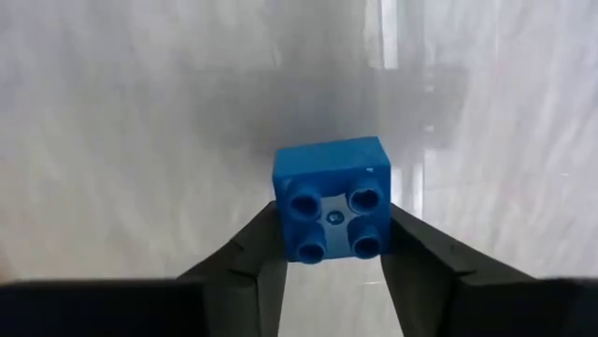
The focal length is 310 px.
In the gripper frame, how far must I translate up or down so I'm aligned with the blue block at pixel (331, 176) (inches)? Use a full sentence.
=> The vertical component of the blue block at pixel (331, 176)'s offset from the gripper axis, in the wrist image, is 1.0in up.
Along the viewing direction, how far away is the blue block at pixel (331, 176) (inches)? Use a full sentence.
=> Along the camera's viewing axis, the blue block at pixel (331, 176) is 3.2in out.
